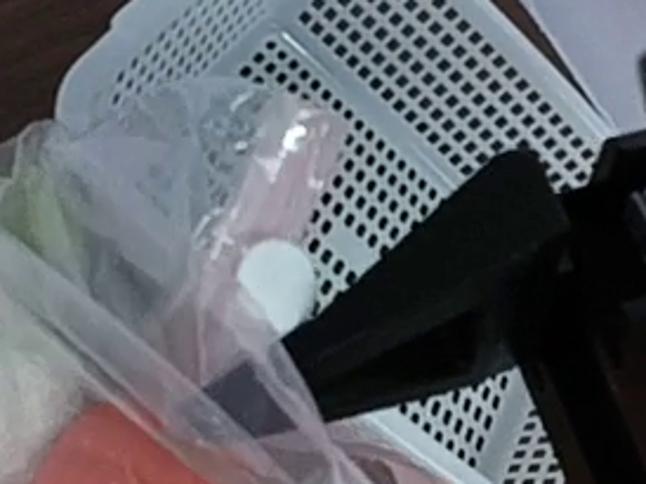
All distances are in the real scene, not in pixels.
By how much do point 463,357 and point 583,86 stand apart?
2.047ft

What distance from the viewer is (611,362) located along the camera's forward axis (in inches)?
5.07

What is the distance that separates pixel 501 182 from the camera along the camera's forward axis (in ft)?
0.436

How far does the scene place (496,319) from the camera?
147mm

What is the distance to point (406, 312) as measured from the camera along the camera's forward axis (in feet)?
0.431

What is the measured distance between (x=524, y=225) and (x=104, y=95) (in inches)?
9.16

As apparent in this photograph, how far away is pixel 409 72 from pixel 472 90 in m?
0.042

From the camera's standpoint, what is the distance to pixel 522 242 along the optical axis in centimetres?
12.8

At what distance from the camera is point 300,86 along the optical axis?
48.8 cm

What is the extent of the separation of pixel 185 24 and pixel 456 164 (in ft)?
0.735

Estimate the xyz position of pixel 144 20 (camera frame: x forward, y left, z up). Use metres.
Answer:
(0.324, 0.077, 0.093)

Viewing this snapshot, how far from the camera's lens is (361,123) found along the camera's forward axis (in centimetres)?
50.7

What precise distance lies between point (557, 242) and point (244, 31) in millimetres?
366

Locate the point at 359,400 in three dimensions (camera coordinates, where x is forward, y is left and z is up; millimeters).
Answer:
(153, -7, -31)

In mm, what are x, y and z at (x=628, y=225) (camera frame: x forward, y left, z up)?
(139, -56, 3)

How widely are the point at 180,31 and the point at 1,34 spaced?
0.382 feet

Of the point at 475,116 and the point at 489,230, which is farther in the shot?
the point at 475,116

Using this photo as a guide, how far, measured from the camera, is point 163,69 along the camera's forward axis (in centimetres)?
37.4

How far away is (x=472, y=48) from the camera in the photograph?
467mm
